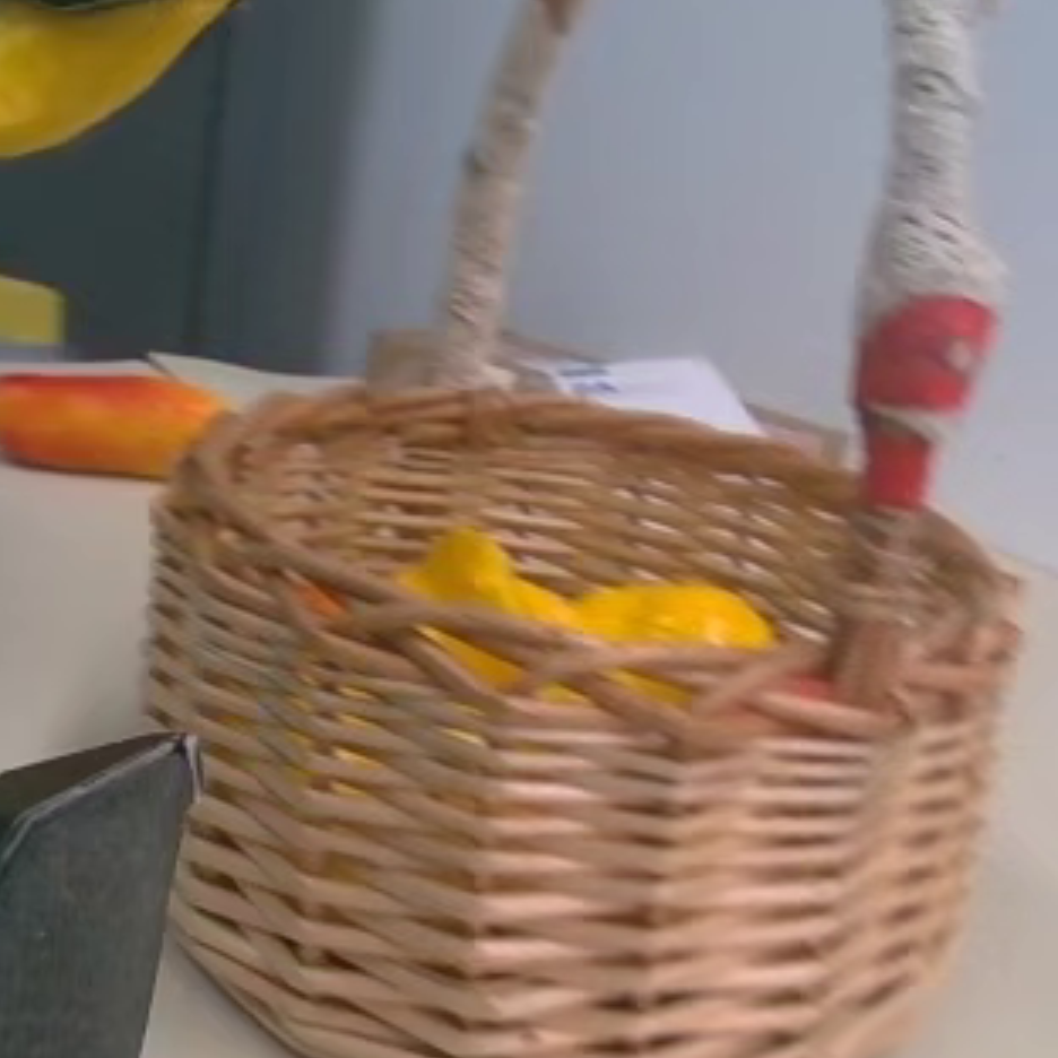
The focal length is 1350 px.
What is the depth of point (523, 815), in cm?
22.4
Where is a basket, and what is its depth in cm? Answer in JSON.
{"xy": [608, 886], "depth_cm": 22.5}
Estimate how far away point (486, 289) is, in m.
0.380
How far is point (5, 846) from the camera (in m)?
0.070
